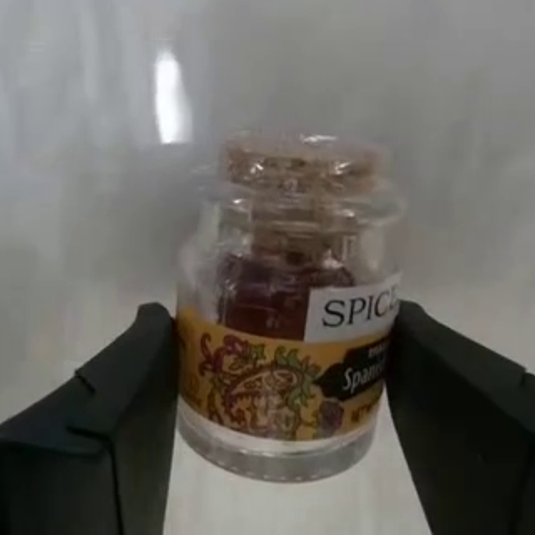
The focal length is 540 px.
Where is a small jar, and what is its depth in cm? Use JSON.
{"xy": [288, 270], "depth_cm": 7.7}
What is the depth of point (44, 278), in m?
0.123
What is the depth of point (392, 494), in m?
0.138
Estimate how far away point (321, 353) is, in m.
0.079
